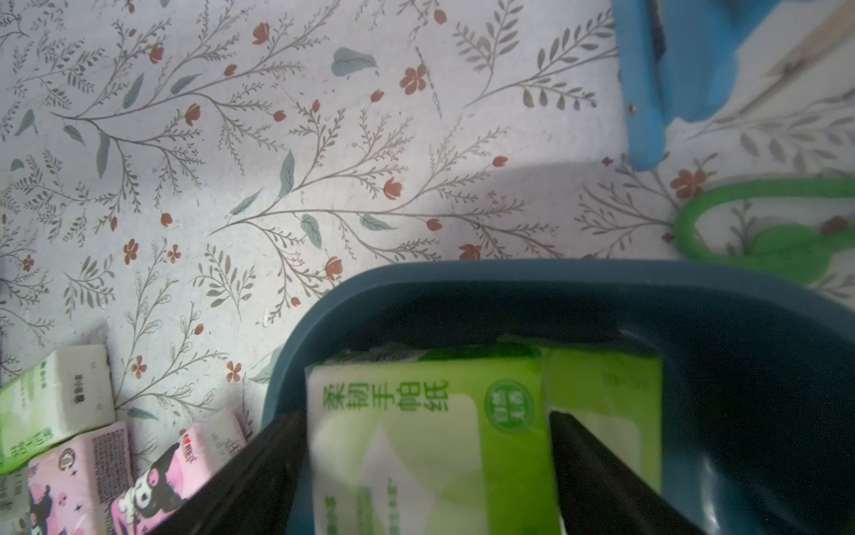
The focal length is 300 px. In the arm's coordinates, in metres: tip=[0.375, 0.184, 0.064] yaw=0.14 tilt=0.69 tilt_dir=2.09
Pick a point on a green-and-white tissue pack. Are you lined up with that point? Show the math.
Green-and-white tissue pack: at (403, 463)
Spot straight below the gripper: (424, 432)
Offset right in the picture: about -0.004 m
Offset up in the picture: about -0.005 m
Picture right, in the arm's axes = (cos(yaw), sin(yaw)) = (cos(0.14), sin(0.14)) = (0.990, 0.140)
Picture up, in the arm's axes = (-sin(yaw), cos(yaw)) = (-0.140, 0.990)
Move = offset right * picture right + offset up * picture up = -0.004 * (0.990, 0.140) + (-0.005) * (-0.140, 0.990) = (-0.003, -0.006) m
Target = tip + move = (0.375, 0.184) + (-0.003, -0.006) = (0.372, 0.178) m
Length of the move = sqrt((-0.003)^2 + (-0.006)^2) = 0.007 m
Lined up (within 0.02 m)? 0.007 < 0.02, so yes
